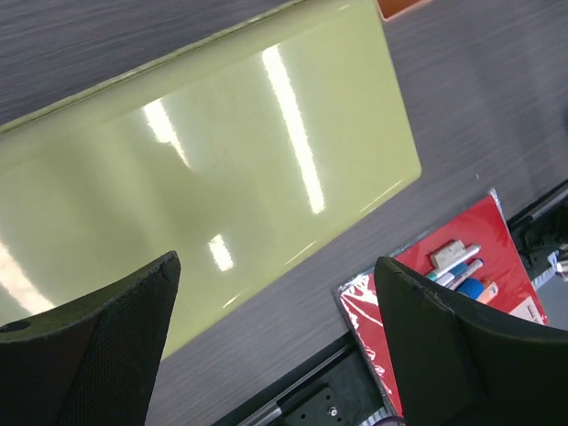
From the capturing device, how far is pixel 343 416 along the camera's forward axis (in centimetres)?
48.4

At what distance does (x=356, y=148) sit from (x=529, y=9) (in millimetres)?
556

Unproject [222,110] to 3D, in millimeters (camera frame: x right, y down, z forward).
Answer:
(-34, -57, 200)

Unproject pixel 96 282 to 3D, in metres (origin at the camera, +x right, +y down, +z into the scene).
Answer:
(-0.097, 0.036, 0.186)

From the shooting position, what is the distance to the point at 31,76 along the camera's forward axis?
1.077 feet

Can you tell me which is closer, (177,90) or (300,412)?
(177,90)

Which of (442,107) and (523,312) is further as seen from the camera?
(523,312)

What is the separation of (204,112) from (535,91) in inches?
24.67

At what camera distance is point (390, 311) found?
12.7 cm

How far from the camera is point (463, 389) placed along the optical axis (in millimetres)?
78

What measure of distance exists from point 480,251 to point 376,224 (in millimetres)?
185

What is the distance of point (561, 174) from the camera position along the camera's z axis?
63.1cm

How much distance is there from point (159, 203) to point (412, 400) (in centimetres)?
14.9

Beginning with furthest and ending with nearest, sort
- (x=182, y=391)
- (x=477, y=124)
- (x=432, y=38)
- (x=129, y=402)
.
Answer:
1. (x=477, y=124)
2. (x=432, y=38)
3. (x=182, y=391)
4. (x=129, y=402)

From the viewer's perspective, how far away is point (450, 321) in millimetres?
84

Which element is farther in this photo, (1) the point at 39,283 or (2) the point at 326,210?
(2) the point at 326,210

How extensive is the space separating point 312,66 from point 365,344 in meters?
0.373

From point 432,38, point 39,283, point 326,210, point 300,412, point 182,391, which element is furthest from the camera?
point 432,38

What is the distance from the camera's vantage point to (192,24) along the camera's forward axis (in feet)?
1.239

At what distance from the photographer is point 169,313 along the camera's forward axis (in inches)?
5.30

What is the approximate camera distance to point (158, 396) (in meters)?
0.391

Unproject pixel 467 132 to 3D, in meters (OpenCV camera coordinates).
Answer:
(0.278, -0.122, 0.538)

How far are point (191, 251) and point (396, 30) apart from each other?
430 mm
